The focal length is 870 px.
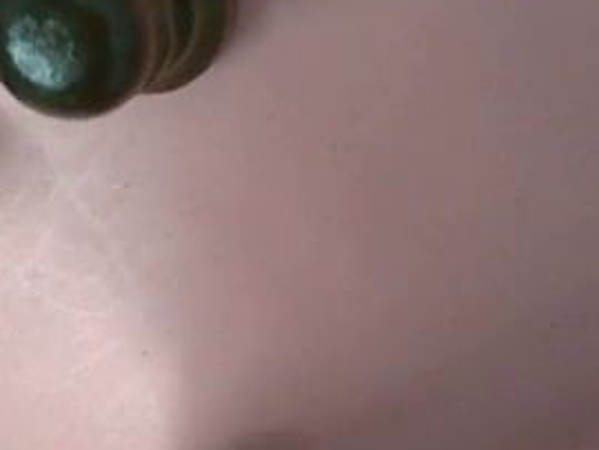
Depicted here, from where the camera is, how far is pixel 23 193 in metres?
0.088

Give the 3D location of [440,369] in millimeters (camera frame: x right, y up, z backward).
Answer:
(15, -15, -91)

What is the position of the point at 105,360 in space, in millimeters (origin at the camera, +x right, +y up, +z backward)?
(-22, -15, -94)

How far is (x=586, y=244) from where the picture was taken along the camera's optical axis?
8.5cm

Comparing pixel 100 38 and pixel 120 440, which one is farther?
pixel 120 440

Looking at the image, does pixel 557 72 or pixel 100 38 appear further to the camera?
pixel 557 72

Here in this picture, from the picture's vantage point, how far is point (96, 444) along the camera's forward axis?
0.322ft

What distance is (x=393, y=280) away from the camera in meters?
0.088

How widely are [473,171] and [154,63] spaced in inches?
1.38

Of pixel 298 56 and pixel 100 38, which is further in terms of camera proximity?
pixel 298 56

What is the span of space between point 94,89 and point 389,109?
33mm

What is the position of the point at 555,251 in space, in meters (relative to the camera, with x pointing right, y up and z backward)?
(0.024, -0.003, -0.086)

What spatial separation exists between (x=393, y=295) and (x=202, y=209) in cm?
2.1

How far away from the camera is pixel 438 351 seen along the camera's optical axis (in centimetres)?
9.0

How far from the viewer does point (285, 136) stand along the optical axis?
0.083 meters

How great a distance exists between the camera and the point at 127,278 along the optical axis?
90mm

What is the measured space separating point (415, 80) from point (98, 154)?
3.1 centimetres

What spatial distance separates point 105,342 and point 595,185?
5.2 centimetres

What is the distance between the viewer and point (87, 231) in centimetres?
8.8

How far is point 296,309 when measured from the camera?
90 millimetres

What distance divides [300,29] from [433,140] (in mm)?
16
